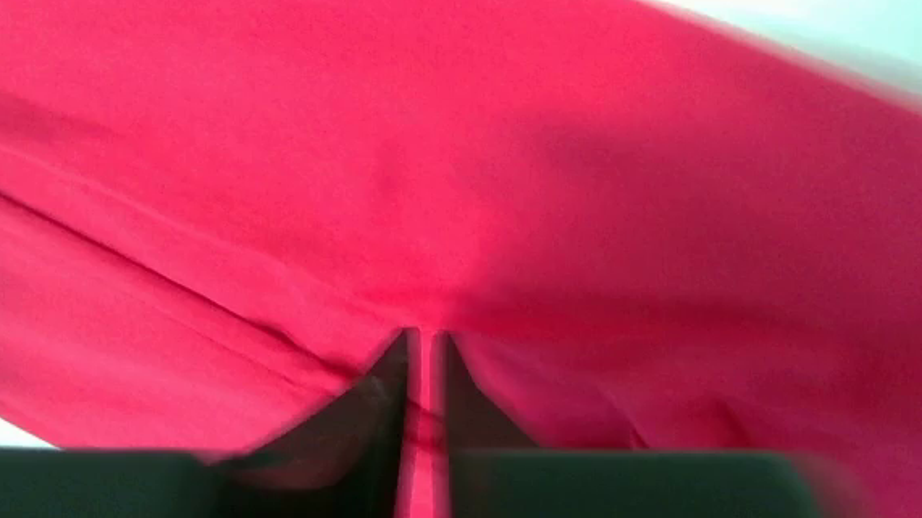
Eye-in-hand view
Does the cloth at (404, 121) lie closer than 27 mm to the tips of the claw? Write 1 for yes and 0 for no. 0
